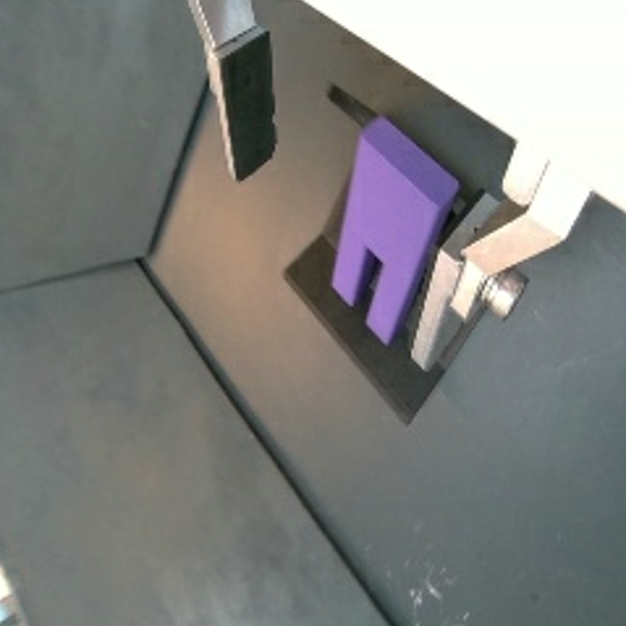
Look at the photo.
Prompt: From the camera's viewpoint, is point (231,27) closer in than point (223,302)?
Response: Yes.

Prompt: How far is point (349,147) from me, looking through this camera?
Response: 305 millimetres.

Prompt: Give me the depth of point (174,184).
Response: 400 millimetres.

Prompt: Estimate the camera's range to point (506,485).
Response: 271 millimetres.

Prompt: Is distance camera to point (137,176) smaller than 170 millimetres?
Response: No.

Prompt: Would you say point (268,226) sits under 620 millimetres away from the camera?
Response: Yes.

